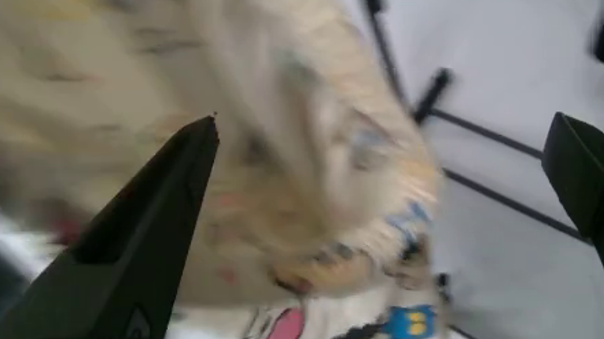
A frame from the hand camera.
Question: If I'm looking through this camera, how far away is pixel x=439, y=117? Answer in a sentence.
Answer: Measured from the camera, pixel x=439, y=117 is 113.6 centimetres away.

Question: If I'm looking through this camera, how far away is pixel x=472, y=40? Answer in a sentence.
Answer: Measured from the camera, pixel x=472, y=40 is 119.2 centimetres away.

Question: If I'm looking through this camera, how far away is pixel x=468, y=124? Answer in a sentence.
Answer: Measured from the camera, pixel x=468, y=124 is 110.0 centimetres away.

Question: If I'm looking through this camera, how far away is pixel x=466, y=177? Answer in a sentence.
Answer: Measured from the camera, pixel x=466, y=177 is 105.2 centimetres away.

